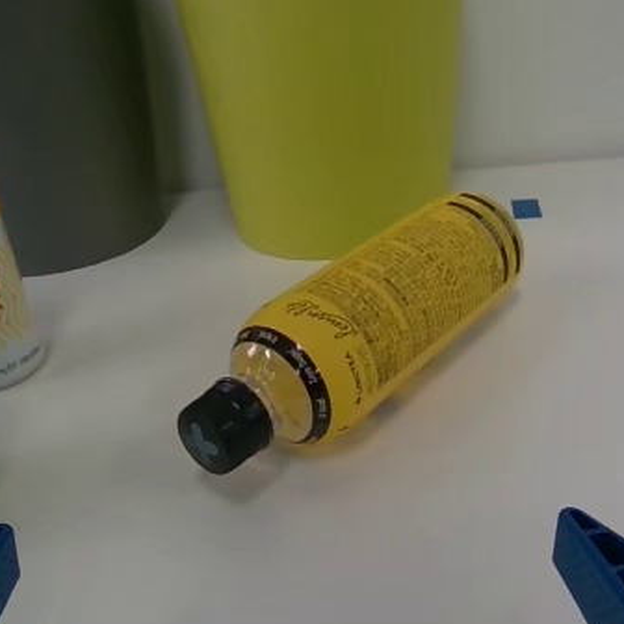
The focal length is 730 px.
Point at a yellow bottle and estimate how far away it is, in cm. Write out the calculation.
Location: (327, 351)
Edge pixels: (305, 281), (394, 388)
Size in the image = sqrt((394 - 305)^2 + (388 - 281)^2) = 139 px
Actual size ≈ 5.9 cm
Depth = focal length * actual size / size in the image = 730 * 5.9 / 139 = 31.0 cm
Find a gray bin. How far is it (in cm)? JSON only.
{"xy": [43, 38], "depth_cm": 45.3}
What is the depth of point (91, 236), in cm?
52.8
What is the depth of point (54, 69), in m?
0.465
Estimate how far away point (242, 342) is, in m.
0.297
